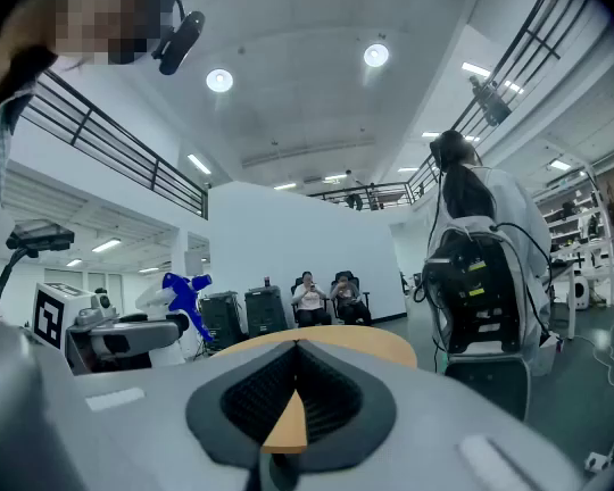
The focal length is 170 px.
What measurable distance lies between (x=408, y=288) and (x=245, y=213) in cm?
418.7

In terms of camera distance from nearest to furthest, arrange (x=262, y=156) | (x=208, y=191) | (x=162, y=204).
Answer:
1. (x=162, y=204)
2. (x=208, y=191)
3. (x=262, y=156)

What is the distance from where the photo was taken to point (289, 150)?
14.625ft

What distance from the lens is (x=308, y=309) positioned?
235.0cm

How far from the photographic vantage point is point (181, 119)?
268.9 cm

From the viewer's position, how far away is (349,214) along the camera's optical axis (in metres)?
3.038

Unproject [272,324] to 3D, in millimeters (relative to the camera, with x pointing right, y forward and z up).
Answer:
(-484, 2219, -1103)

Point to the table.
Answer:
(331, 338)

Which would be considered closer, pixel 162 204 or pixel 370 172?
pixel 162 204

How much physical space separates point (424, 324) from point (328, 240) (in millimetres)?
2086

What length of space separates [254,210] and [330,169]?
3418 mm

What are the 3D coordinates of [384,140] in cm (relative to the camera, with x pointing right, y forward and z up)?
(205.6, 400.8, 280.8)

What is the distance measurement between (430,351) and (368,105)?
4727mm

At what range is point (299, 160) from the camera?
4849 millimetres

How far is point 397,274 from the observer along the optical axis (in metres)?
2.789

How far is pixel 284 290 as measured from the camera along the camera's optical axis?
2.737 m

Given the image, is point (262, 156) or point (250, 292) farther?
point (262, 156)

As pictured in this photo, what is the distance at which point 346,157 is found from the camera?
4910 millimetres
